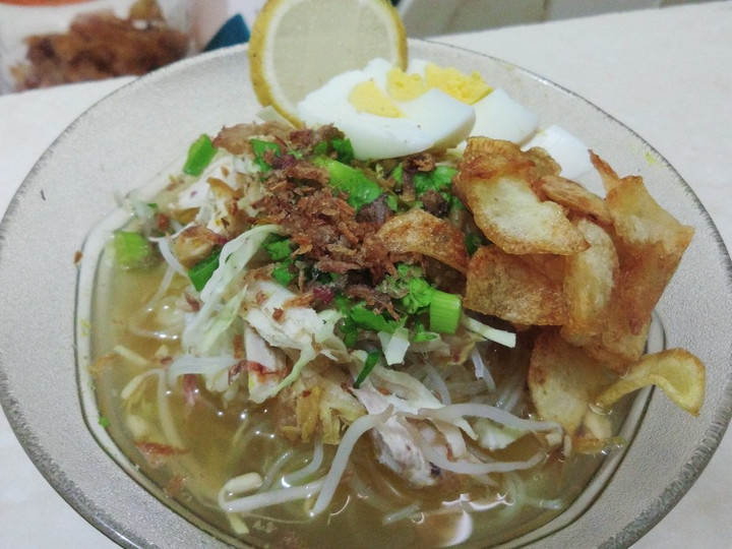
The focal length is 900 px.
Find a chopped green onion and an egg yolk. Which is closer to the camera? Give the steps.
Chopped green onion: at (350, 182), depth ≈ 26.4 cm
Egg yolk: at (456, 83), depth ≈ 30.5 cm
Compare the depths: 26.4 < 30.5
Closer: chopped green onion
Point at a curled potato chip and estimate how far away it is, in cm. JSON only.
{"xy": [642, 243], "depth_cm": 24.0}
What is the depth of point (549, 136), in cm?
30.5
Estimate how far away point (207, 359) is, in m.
0.266
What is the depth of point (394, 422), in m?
0.253
